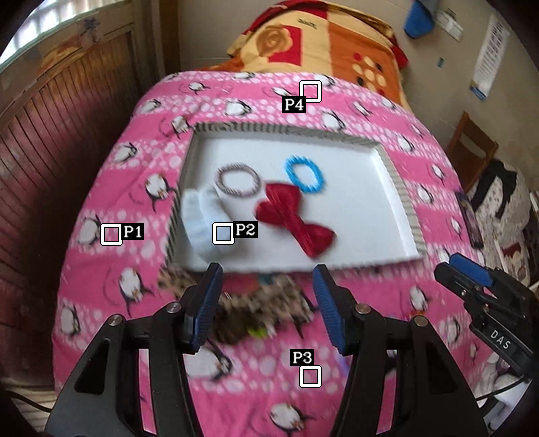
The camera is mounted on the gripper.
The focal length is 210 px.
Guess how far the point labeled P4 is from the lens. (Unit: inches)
15.8 inches or so.

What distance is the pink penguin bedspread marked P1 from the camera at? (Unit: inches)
8.5 inches, roughly.

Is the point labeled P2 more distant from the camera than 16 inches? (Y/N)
N

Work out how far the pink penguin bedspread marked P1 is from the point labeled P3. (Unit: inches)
Around 11.6 inches, point to point.

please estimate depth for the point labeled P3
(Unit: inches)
Approximately 6.9 inches.

